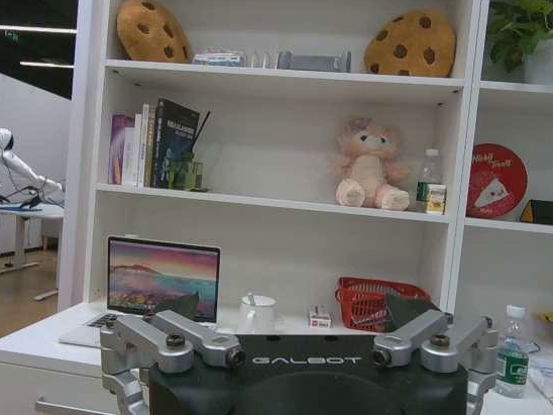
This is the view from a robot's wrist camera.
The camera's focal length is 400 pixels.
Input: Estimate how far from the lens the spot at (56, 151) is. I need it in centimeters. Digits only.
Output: 535.2
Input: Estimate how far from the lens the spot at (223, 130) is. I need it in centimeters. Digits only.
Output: 130.3
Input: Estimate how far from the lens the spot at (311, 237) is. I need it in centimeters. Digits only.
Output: 128.2
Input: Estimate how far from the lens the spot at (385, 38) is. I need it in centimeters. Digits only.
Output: 114.6
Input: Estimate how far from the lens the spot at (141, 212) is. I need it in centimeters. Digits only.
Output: 134.5
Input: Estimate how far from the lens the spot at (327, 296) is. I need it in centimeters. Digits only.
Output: 128.3
